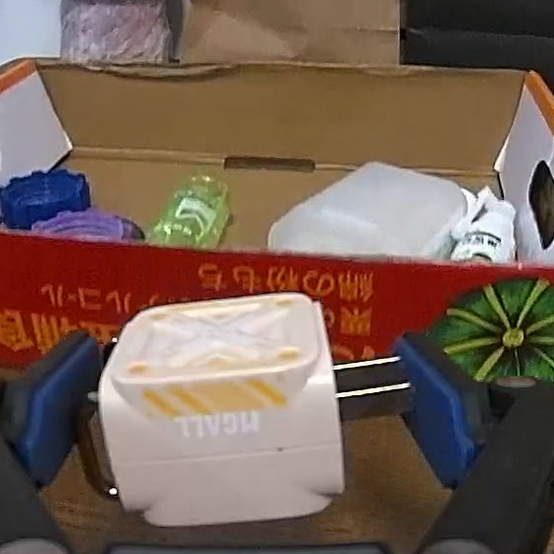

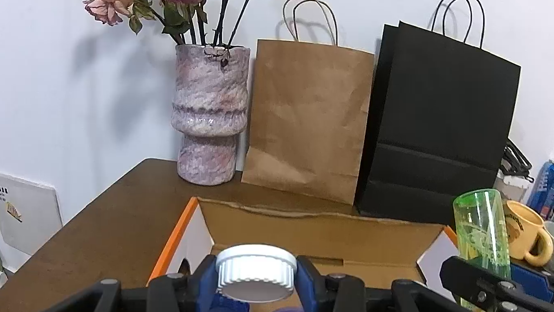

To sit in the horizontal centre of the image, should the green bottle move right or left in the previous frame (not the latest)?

Right.

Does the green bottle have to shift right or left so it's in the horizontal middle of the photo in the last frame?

Left.

